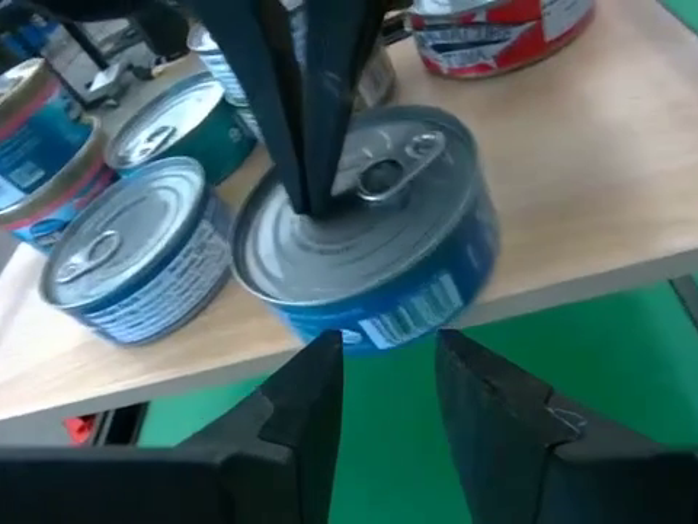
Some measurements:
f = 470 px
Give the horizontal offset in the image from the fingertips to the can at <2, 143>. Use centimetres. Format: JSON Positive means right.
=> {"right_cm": -18.4}
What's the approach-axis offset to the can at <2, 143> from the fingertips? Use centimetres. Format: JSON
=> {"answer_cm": 14.4}
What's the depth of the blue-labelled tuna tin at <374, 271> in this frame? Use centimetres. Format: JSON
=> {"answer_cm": 13.0}
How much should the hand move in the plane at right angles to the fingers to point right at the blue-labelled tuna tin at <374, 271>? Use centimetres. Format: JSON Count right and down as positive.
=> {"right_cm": -0.3, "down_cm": -1.0}
